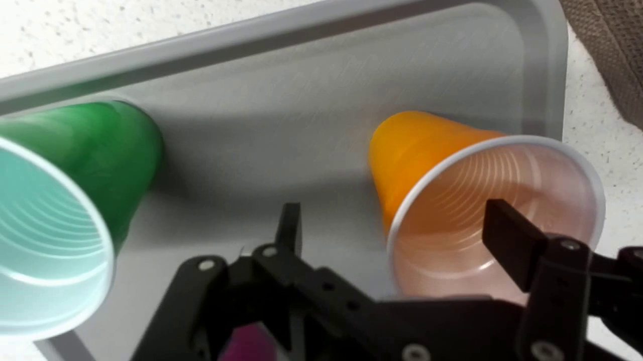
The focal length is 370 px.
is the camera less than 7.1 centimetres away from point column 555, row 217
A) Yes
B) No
B)
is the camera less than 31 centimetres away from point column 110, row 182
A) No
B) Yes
B)
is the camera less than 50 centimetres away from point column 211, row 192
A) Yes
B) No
A)
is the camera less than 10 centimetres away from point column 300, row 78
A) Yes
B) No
B)
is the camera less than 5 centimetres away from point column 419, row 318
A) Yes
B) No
B)
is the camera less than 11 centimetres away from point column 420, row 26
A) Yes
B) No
B)
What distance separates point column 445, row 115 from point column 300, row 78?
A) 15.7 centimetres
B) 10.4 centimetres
B)
